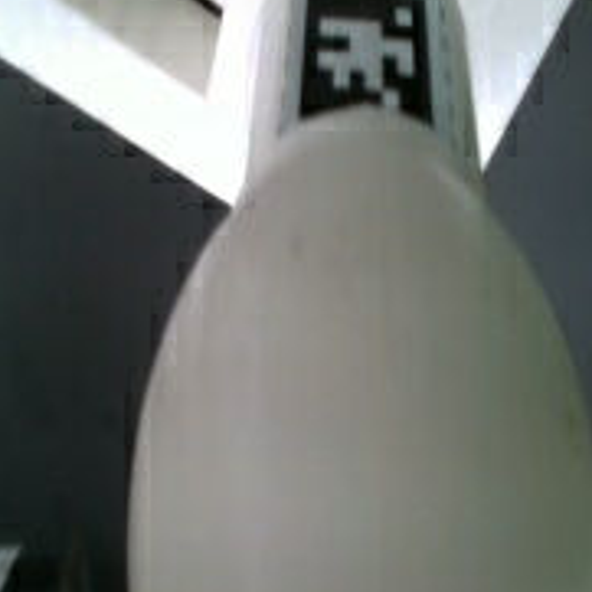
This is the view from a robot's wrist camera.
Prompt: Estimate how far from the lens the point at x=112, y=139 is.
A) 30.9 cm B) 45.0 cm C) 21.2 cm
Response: C) 21.2 cm

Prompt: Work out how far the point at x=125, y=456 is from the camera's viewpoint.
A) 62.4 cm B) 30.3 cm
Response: B) 30.3 cm

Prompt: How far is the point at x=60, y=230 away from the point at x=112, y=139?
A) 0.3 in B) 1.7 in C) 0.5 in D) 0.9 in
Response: B) 1.7 in

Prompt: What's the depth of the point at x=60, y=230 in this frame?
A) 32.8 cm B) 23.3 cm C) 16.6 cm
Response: B) 23.3 cm

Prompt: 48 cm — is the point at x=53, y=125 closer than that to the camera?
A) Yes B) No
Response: A) Yes

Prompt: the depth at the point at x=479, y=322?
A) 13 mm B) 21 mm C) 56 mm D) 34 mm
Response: C) 56 mm

